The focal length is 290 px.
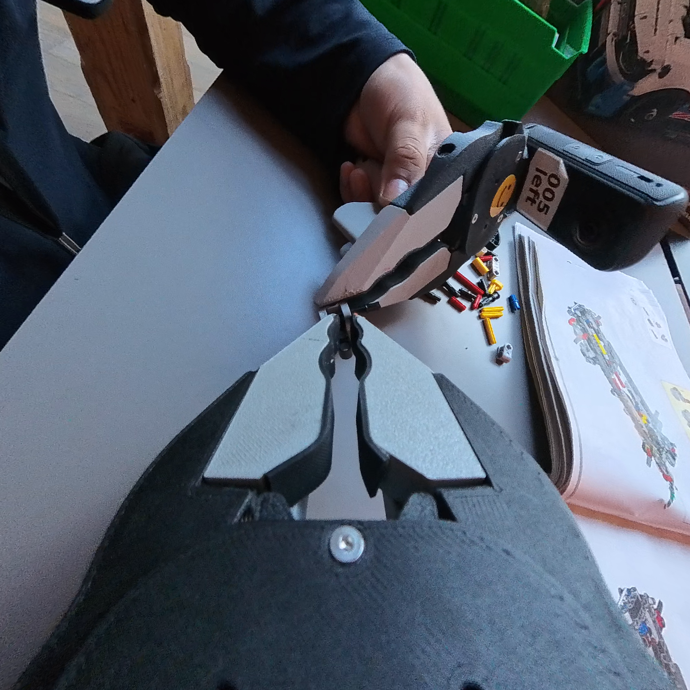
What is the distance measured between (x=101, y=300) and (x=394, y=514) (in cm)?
20.4

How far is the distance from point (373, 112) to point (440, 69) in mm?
218

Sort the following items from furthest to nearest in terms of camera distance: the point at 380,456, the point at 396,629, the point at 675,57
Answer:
the point at 675,57 → the point at 380,456 → the point at 396,629

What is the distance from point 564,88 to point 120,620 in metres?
0.719

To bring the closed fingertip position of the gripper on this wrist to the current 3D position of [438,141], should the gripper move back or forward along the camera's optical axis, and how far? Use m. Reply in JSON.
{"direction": "forward", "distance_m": 0.039}

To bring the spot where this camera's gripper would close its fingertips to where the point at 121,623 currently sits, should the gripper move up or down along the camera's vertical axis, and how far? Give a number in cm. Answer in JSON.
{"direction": "down", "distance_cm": 5.4}

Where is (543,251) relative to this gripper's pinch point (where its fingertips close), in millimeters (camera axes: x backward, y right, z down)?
(-156, 212, -86)

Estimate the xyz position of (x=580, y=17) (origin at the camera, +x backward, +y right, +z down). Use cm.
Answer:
(-36.2, 29.4, -40.9)

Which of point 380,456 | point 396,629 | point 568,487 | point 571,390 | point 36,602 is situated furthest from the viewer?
point 571,390

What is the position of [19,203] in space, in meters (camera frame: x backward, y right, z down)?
(-0.166, -0.186, -0.081)

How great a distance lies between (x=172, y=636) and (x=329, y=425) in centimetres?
4.7

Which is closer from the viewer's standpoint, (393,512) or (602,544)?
(393,512)

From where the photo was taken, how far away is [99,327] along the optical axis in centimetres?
15.8

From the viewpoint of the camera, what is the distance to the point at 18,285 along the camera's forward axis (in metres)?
0.183

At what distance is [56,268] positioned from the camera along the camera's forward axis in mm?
203

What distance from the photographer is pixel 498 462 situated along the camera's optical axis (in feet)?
0.223

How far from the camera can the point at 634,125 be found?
433mm

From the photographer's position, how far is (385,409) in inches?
3.22

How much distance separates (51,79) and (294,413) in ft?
5.468

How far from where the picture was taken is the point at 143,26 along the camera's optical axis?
2.013 ft

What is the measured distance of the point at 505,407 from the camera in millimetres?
221

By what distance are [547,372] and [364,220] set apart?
182mm

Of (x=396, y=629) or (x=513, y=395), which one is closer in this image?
(x=396, y=629)

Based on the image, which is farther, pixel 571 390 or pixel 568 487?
pixel 571 390

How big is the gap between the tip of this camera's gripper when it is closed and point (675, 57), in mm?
607

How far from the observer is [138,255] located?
0.180 m

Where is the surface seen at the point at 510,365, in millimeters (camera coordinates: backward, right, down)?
(-239, 137, 17)
